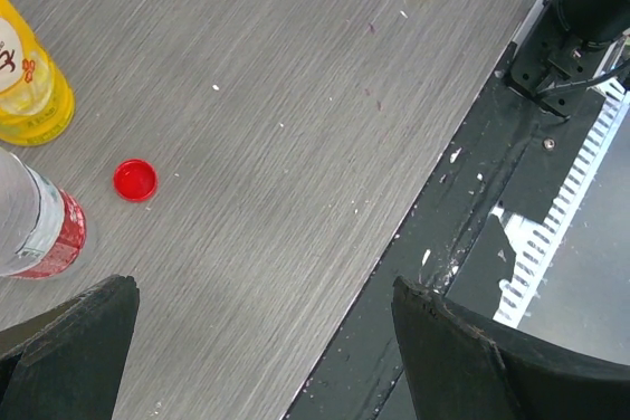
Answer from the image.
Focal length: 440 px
**Question:** Counting pixel columns from the left edge, does the red cap at x=135, y=180 come before the middle column?
**Answer:** yes

**Question:** If arms enter from the left and right edges of the photo and the nearer arm always does the grasp, should the right arm take the red cap at x=135, y=180?
**Answer:** no

